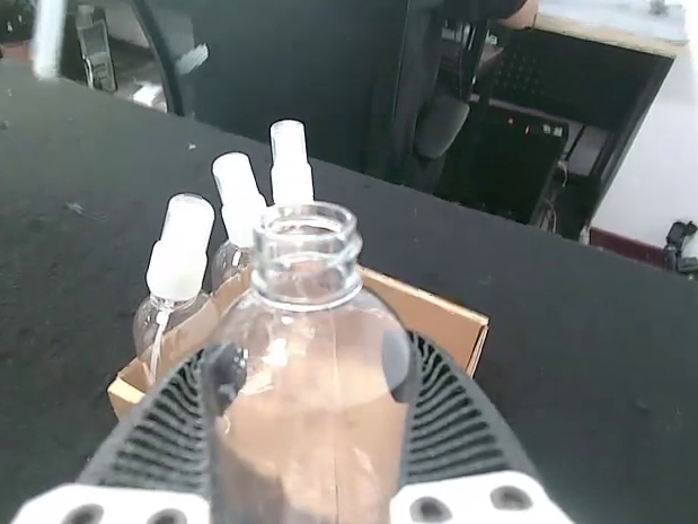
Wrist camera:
Q1. The spot at pixel (355,84) — depth?
(A) 6.1 in
(B) 26.1 in
(C) 9.9 in
(D) 16.1 in
A1. (B)

Q2. The spot at pixel (385,392) — depth?
(A) 2.3 in
(B) 4.2 in
A2. (B)

Q3. The spot at pixel (610,204) — depth?
(A) 95.2 in
(B) 59.9 in
A3. (B)

Q4. The spot at pixel (674,129) — depth?
(A) 52.9 in
(B) 111.7 in
(C) 25.0 in
A4. (A)

Q5. The spot at pixel (86,503) — depth?
(A) 2.9 in
(B) 1.3 in
A5. (A)

Q6. The spot at pixel (126,242) — depth?
(A) 27.9 in
(B) 15.1 in
A6. (B)

